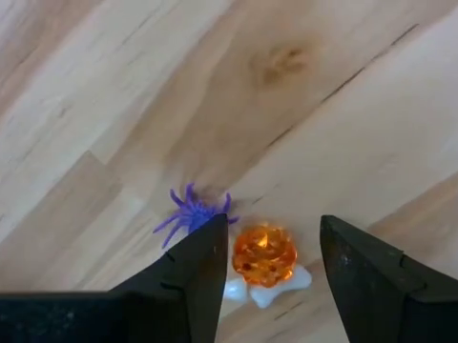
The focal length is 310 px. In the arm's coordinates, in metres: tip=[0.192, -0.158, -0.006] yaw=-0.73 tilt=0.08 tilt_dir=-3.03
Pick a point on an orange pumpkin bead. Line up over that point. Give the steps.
Orange pumpkin bead: pixel (264, 257)
Spot straight below the gripper: (275, 218)
Error right in the image: about -0.003 m
Error up in the image: about -0.012 m
Image right, in the arm's axes = (cos(yaw), sin(yaw)) = (cos(-0.73), sin(-0.73)) = (0.745, -0.667)
Image up, in the arm's axes = (-sin(yaw), cos(yaw)) = (0.667, 0.745)
Move = error right * image right + error up * image up = -0.003 * (0.745, -0.667) + (-0.012) * (0.667, 0.745) = (-0.010, -0.007) m
Goal = tip + move = (0.192, -0.158) + (-0.010, -0.007) = (0.182, -0.165) m
Distance to move = sqrt((-0.010)^2 + (-0.007)^2) = 0.012 m
Already lined up (within 0.02 m)? 0.012 < 0.02, so yes
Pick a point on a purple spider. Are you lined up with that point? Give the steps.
Purple spider: pixel (194, 213)
Spot straight below the gripper: (275, 218)
Error right in the image: about -0.030 m
Error up in the image: about 0.001 m
Image right, in the arm's axes = (cos(yaw), sin(yaw)) = (cos(-0.73), sin(-0.73)) = (0.745, -0.667)
Image up, in the arm's axes = (-sin(yaw), cos(yaw)) = (0.667, 0.745)
Move = error right * image right + error up * image up = -0.030 * (0.745, -0.667) + 0.001 * (0.667, 0.745) = (-0.022, 0.021) m
Goal = tip + move = (0.192, -0.158) + (-0.022, 0.021) = (0.170, -0.137) m
Distance to move = sqrt((-0.022)^2 + 0.021^2) = 0.030 m
Lined up (within 0.02 m)? 0.030 >= 0.02, so no
